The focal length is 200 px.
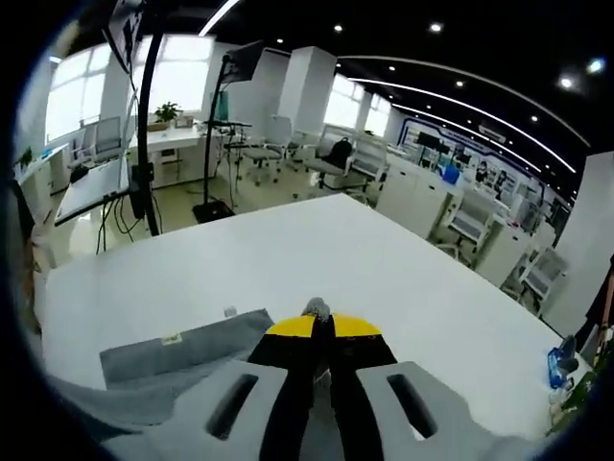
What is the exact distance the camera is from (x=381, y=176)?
2453mm

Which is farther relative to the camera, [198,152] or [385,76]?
[385,76]

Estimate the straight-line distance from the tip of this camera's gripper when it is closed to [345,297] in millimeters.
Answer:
295

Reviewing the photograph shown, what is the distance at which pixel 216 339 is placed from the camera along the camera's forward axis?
0.830ft

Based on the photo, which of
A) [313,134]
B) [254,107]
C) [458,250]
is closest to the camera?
[458,250]

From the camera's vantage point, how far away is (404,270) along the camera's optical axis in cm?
52.4

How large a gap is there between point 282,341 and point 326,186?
290.2cm

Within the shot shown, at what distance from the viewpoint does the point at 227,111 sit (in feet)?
4.134

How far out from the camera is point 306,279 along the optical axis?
1.389 ft

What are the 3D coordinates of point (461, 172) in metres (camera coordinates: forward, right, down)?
(2.337, 2.070, -0.756)

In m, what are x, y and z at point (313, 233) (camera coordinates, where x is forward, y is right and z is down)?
(0.585, -0.015, 0.026)

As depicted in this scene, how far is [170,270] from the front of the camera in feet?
1.096

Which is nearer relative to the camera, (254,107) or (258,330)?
(258,330)

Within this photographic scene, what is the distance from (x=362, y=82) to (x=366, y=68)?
1152mm

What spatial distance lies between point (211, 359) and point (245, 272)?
204mm

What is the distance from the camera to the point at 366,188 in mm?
3106

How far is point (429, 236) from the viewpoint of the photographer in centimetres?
233.5

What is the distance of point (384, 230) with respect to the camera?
0.706 metres

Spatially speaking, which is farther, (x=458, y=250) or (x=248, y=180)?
(x=248, y=180)

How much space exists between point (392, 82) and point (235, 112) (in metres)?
4.041

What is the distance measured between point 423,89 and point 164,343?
573.9 centimetres

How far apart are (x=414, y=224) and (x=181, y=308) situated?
249.8 centimetres

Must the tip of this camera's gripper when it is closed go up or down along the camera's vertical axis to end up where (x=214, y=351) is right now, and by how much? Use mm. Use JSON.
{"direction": "down", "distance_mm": 137}

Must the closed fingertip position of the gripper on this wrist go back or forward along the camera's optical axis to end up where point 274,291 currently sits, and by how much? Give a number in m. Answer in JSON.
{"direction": "forward", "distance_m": 0.248}

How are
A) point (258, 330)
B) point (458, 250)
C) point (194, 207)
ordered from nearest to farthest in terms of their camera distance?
point (258, 330) → point (194, 207) → point (458, 250)

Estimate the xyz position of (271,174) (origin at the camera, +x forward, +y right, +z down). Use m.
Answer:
(3.079, -0.749, -0.793)

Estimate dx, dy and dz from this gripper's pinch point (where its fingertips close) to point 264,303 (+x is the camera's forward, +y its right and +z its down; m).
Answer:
(0.219, -0.111, 0.089)
